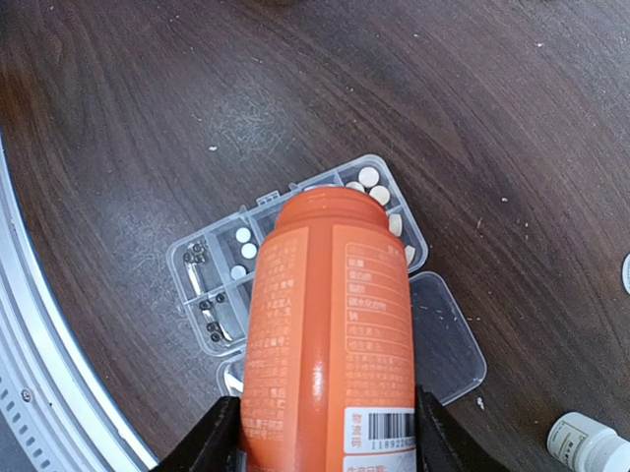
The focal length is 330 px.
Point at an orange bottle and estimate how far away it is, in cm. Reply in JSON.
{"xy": [327, 407], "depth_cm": 6.7}
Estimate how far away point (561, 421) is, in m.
0.155
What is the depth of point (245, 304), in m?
0.172
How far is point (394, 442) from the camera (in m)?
0.067
